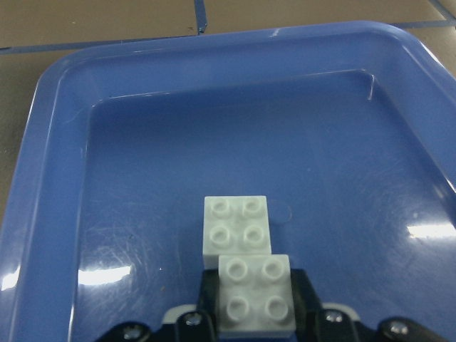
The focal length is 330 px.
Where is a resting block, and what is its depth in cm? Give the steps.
Location: (236, 224)
Edge pixels: (203, 231), (269, 231)
Apparent size = 269 - 203 = 66 px
True size ≈ 3.2 cm
Depth = focal length · true size / apparent size = 330 · 3.2 / 66 = 16.0 cm
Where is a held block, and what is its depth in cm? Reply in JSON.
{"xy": [255, 293], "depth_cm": 14.0}
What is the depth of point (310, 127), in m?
0.228
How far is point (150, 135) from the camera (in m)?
0.223
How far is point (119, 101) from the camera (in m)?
0.243
